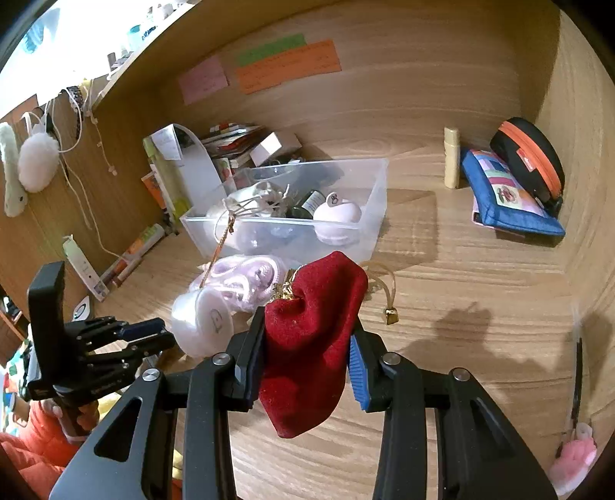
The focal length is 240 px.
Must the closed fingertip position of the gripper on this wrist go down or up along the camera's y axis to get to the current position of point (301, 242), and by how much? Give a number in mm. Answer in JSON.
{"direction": "up", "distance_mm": 50}

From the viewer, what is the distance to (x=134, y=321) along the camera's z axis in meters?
0.280

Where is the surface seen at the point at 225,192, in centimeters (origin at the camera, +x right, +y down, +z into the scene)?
(-13.0, -10.6, 37.1)

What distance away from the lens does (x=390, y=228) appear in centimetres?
29.7

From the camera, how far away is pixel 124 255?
0.422m

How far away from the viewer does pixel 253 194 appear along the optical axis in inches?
11.82

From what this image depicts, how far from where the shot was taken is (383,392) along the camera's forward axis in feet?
0.201

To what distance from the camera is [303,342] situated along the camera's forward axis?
0.296 ft

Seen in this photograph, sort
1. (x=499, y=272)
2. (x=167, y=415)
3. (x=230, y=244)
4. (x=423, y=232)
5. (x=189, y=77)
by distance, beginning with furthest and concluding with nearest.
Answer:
(x=189, y=77), (x=230, y=244), (x=423, y=232), (x=499, y=272), (x=167, y=415)

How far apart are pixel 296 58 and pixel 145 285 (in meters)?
0.485

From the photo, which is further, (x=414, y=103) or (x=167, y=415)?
(x=414, y=103)

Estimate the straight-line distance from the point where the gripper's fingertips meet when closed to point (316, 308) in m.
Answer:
0.039

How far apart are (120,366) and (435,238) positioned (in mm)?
360

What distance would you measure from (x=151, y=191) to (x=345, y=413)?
0.599 metres

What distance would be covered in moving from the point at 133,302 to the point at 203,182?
0.270m

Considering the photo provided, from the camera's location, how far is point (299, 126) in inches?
16.45

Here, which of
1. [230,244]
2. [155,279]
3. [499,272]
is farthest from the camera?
[155,279]

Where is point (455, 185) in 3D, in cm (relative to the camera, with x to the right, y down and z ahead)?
(25.2, -11.6, 32.4)

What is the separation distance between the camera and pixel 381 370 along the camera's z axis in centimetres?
7.2

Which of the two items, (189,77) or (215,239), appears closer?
(215,239)

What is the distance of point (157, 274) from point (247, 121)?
36.2 cm

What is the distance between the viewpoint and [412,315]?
194 millimetres

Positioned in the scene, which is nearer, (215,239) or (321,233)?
(321,233)

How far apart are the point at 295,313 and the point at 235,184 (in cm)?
34.8

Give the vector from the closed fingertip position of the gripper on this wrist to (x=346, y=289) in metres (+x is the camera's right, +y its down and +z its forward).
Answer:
(0.017, -0.022, -0.028)

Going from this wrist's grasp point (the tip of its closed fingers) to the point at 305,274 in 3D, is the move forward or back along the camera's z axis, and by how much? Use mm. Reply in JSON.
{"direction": "back", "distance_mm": 27}

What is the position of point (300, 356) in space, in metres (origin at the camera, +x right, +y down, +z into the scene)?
(-0.001, 0.042, 0.092)
